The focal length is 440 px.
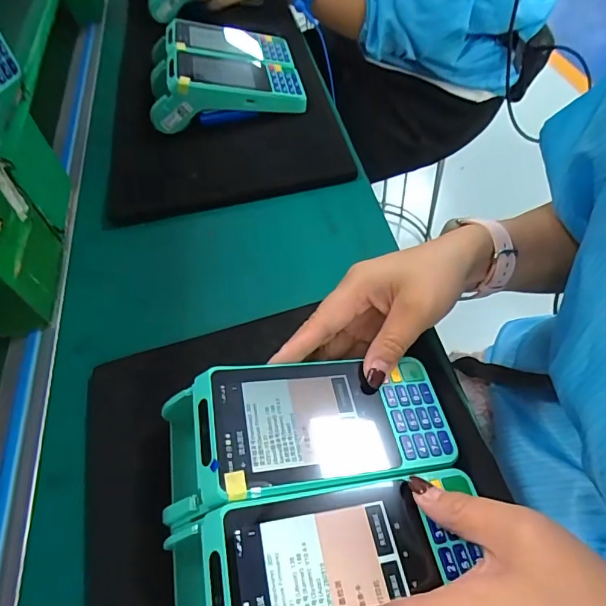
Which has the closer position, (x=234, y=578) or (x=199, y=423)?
(x=234, y=578)

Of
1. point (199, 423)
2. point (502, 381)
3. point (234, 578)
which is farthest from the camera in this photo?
point (502, 381)

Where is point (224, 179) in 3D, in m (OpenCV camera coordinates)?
(-0.081, -0.127, 0.452)

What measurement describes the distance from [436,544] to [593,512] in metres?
0.144

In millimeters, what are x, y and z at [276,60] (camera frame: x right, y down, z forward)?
(-31, -288, 521)

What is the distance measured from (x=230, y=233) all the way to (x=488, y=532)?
330 millimetres

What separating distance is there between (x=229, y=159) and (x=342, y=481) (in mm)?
357

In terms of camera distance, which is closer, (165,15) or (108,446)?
(108,446)

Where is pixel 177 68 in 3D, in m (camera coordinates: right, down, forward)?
(-0.136, -0.254, 0.476)

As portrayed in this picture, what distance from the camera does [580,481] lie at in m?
0.303

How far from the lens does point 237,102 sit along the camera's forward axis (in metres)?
0.473

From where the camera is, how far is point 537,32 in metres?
0.741

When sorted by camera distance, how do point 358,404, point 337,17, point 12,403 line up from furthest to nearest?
point 337,17
point 12,403
point 358,404

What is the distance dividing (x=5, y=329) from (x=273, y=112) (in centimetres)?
34.2

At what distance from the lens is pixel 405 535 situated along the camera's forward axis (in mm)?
224

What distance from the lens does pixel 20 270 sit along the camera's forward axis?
34.0 centimetres

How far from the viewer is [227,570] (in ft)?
0.654

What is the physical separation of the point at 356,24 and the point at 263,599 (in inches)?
28.75

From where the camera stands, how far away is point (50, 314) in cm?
36.7

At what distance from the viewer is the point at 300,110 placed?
1.624 feet

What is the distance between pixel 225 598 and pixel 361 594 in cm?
6.2

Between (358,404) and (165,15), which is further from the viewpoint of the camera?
(165,15)

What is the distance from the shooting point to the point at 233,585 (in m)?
0.197
